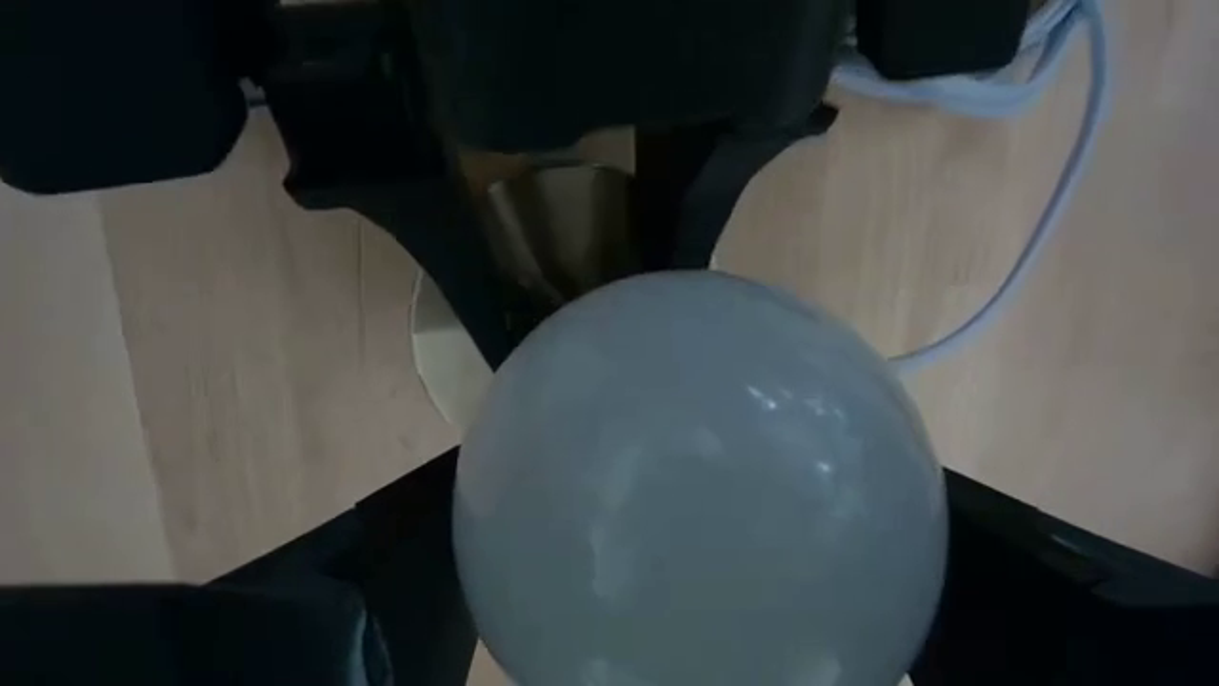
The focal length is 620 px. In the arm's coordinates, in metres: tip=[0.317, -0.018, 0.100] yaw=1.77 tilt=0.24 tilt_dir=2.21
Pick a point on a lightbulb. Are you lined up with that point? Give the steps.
Lightbulb: at (703, 475)
Spot straight below the gripper: (674, 451)
Error right in the picture ≈ -0.010 m (as if seen from straight overhead; perspective puts the point's pixel right of the landing spot)
Error up in the picture ≈ 0.016 m (as if seen from straight overhead; perspective puts the point's pixel below the landing spot)
Picture right, in the arm's axes = (cos(yaw), sin(yaw)) = (cos(1.77), sin(1.77)) = (-0.198, 0.980)
Picture up, in the arm's axes = (-sin(yaw), cos(yaw)) = (-0.980, -0.198)
Move = error right × picture right + error up × picture up = -0.010 × (-0.198, 0.980) + 0.016 × (-0.980, -0.198) = (-0.014, -0.013) m
Goal = tip + move = (0.317, -0.018) + (-0.014, -0.013) = (0.303, -0.031) m
Length of the move = √((-0.014)² + (-0.013)²) = 0.019 m
Lined up (within 0.02 m)? 0.019 < 0.02, so yes
